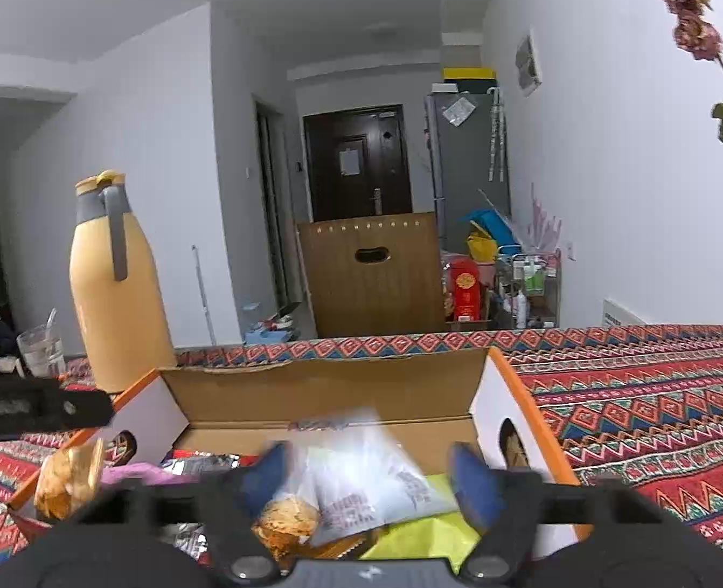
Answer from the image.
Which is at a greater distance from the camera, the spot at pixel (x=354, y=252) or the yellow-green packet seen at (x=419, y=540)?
The spot at pixel (x=354, y=252).
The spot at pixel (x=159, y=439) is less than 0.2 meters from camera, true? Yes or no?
No.
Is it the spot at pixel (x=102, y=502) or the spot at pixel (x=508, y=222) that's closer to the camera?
The spot at pixel (x=102, y=502).
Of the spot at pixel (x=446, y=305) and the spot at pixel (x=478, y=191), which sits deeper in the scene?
The spot at pixel (x=478, y=191).
